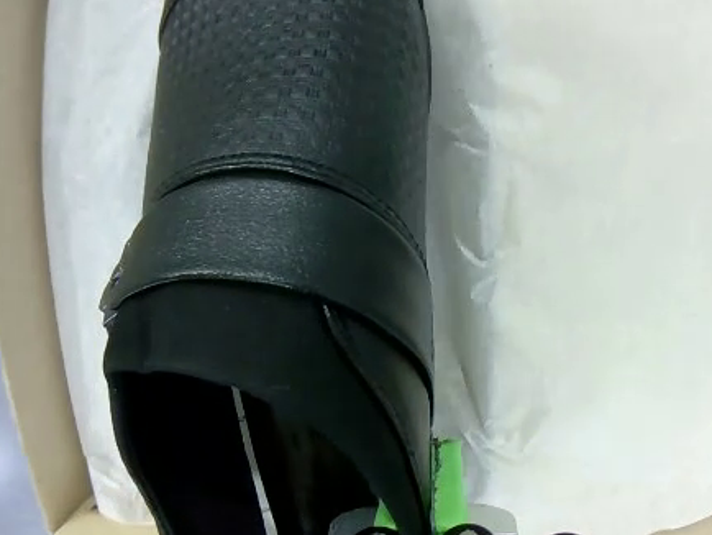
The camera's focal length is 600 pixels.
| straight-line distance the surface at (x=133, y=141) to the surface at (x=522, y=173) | 147 mm. |
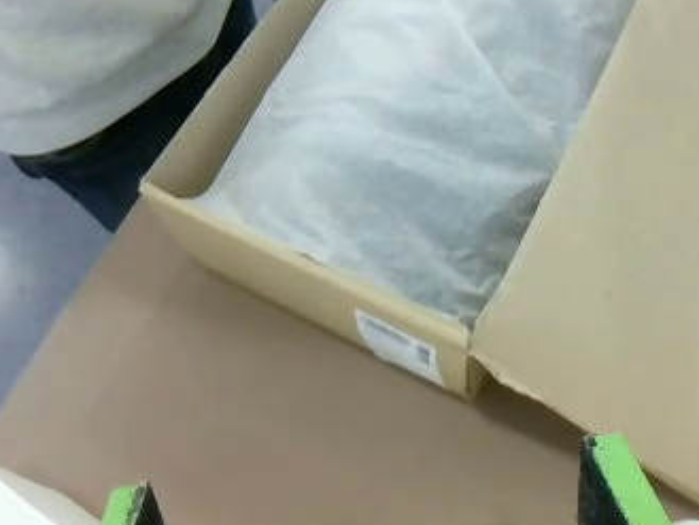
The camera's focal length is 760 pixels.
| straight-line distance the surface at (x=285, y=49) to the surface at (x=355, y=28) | 49 mm. |
